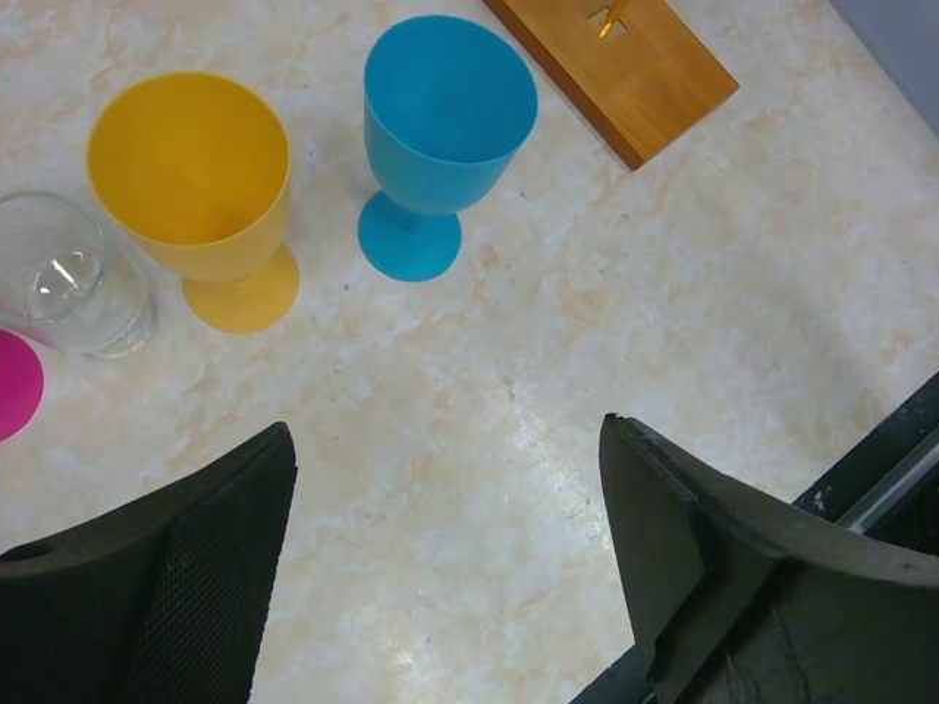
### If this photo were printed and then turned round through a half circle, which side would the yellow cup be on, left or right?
Right

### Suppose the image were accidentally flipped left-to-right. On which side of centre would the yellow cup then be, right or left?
Right

